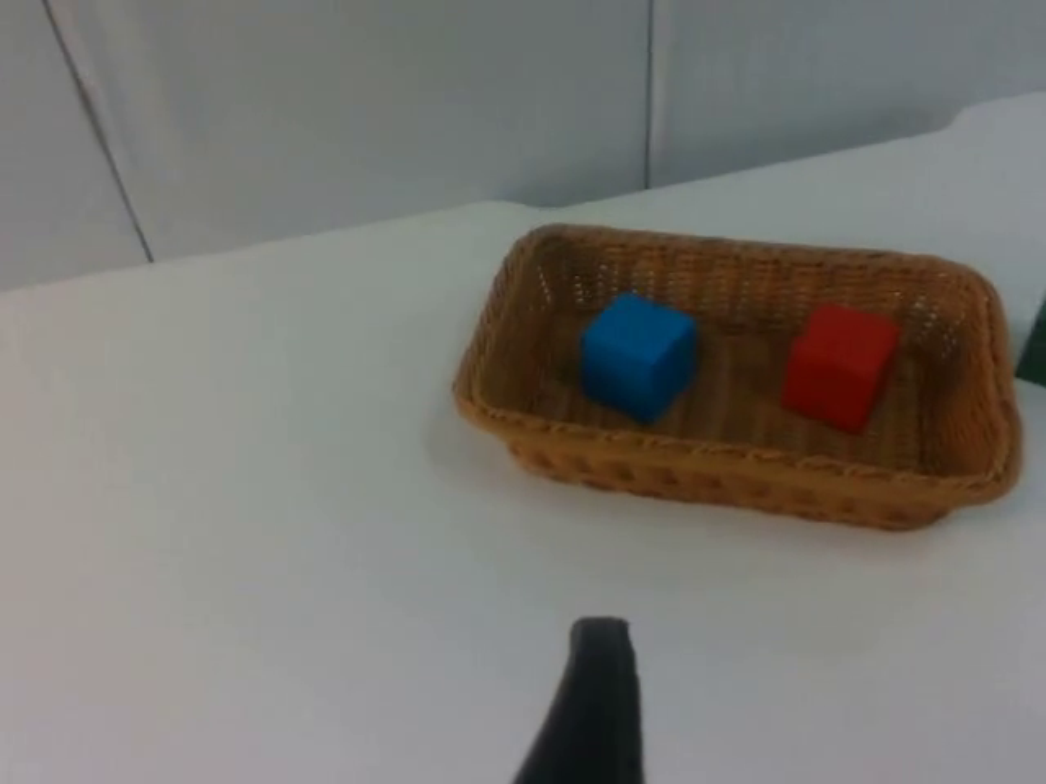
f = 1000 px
Question: Measure the width of the red cube @ (840, 358) from the image.
Answer: 0.053 meters

Question: Kindly provide the distance between the blue cube @ (641, 343) and the basket @ (938, 445).
Answer: 0.176 meters

Question: Distance of the basket @ (938, 445) from the lens?
Answer: 0.569 meters

Question: The basket @ (938, 445) — how long is it?
Answer: 0.291 meters

